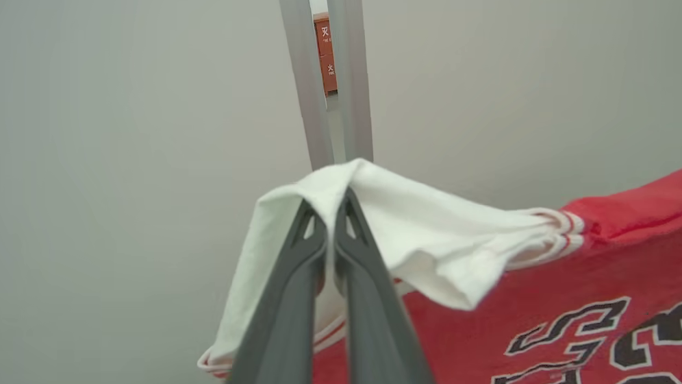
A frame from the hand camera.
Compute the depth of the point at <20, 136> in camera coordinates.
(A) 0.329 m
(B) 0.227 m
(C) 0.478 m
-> A
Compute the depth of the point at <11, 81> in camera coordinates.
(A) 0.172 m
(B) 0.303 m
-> B
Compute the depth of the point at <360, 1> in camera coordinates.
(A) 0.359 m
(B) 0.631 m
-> A
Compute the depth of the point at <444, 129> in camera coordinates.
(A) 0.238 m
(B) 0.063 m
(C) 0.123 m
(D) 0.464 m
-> D
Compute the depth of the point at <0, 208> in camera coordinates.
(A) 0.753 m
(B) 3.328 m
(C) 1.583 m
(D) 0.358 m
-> D
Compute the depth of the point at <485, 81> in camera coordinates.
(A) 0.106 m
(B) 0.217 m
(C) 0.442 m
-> C
